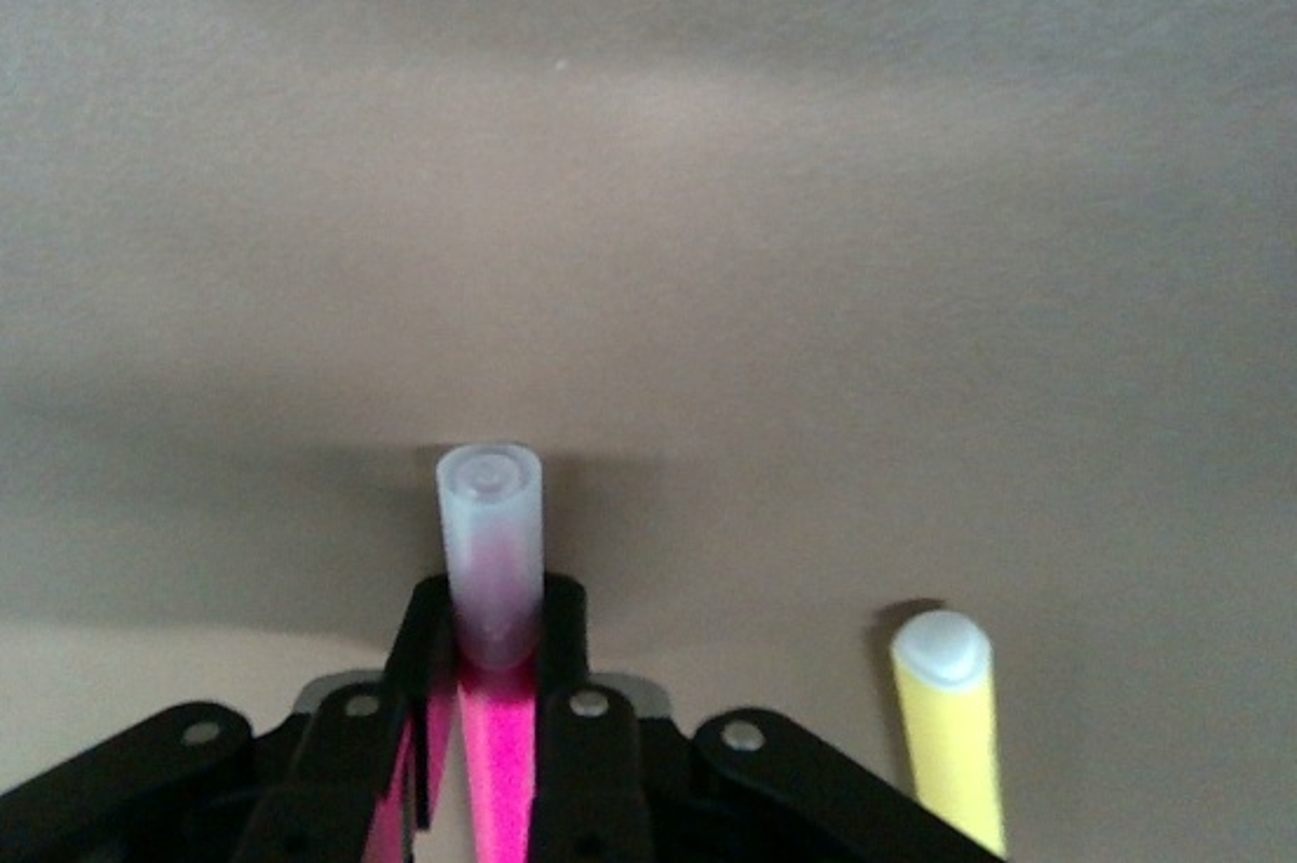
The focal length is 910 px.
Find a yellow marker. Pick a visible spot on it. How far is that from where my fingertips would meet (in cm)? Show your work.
Where the fingertips would meet: pixel (495, 675), depth ≈ 16.4 cm
Yellow marker: pixel (948, 732), depth ≈ 16.2 cm
Forward = object depth - fingertip depth = 16.2 - 16.4 = -0.2 cm
Right of the fingertips ≈ 8.2 cm
Down from the fingertips ≈ 1.0 cm
Total distance = sqrt(forward^2 + right^2 + down^2) = sqrt((-0.2)^2 + 8.2^2 + 1.0^2) = 8.3 cm
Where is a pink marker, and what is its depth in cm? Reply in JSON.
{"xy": [491, 662], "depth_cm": 15.0}
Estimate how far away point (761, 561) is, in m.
0.154
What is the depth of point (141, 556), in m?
0.153
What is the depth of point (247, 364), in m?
0.133
